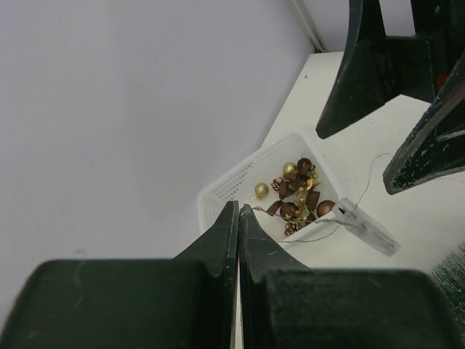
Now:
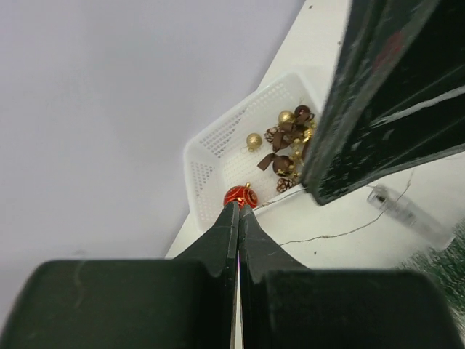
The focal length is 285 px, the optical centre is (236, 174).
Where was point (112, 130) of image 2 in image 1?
[138, 180]
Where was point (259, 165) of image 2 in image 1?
[267, 211]
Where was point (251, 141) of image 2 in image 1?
[259, 190]
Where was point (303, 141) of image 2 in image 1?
[306, 189]
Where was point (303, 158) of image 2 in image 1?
[307, 204]
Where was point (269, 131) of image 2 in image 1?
[275, 181]
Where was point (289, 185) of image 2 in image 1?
[296, 229]
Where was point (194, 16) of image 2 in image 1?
[210, 86]
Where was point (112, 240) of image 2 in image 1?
hidden
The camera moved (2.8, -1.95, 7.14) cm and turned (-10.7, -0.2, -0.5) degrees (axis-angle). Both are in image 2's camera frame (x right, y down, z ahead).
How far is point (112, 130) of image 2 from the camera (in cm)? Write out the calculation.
In image 1: (138, 180)
Lens distortion: small
With the camera's turn undone = (138, 180) rotated by (10.7, 0.2, 0.5) degrees = (138, 125)
Disparity in x = 138 - 112 = 26 px
Pixels from centre = 138 - 236 = -98 px
Depth = (focal length × move right - pixels from centre × move ahead) / disparity = (285 × 2.8 - (-98) × 7.14) / 26 = (798 - (-699.72)) / 26 = 1497.72 / 26 = 57.6 cm
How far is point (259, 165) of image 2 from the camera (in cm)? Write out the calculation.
In image 1: (267, 211)
Lens distortion: small
With the camera's turn undone = (267, 211) rotated by (10.7, 0.2, 0.5) degrees = (268, 158)
Disparity in x = 268 - 259 = 9 px, too small to triangulate
Depth by eye ≈ 62.3 cm
